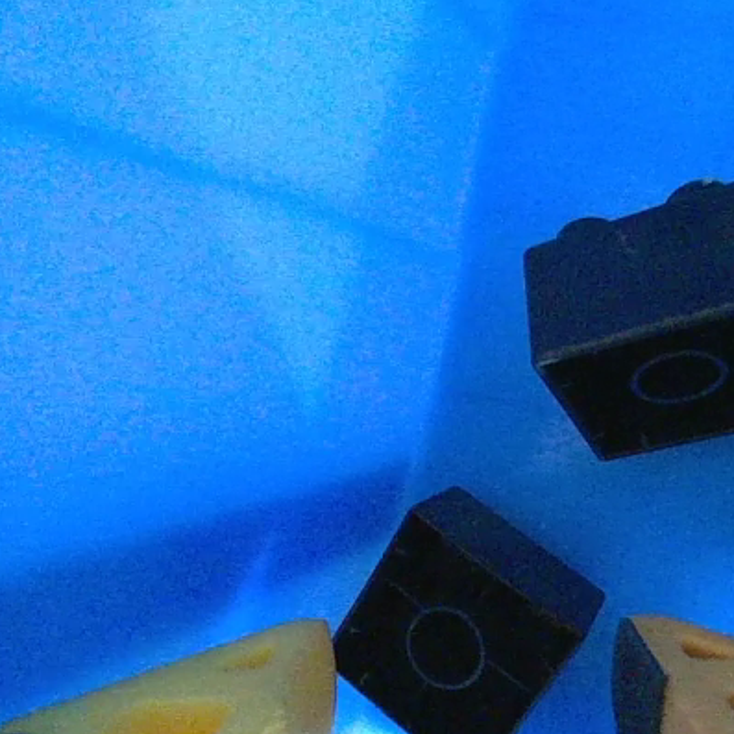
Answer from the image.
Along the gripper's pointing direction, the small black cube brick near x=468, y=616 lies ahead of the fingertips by 15 millimetres.
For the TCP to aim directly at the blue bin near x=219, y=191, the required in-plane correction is 27 millimetres to the left and 57 millimetres up.
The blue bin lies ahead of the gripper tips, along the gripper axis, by 9 millimetres.
